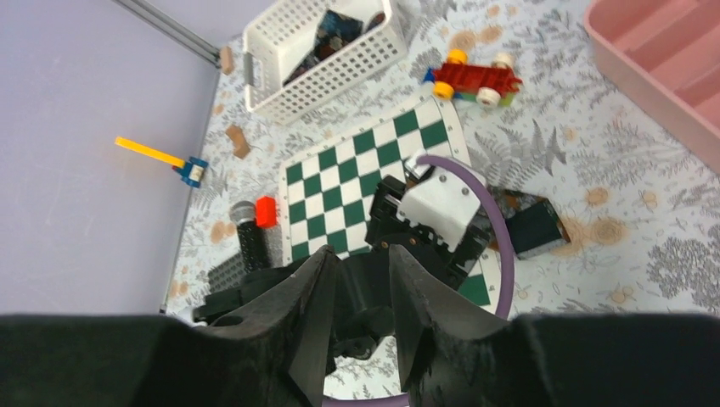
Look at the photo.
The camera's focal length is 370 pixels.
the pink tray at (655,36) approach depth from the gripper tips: 28 centimetres
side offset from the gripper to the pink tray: 29 centimetres to the right
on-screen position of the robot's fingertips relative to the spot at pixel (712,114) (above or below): below
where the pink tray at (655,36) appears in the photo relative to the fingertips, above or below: above
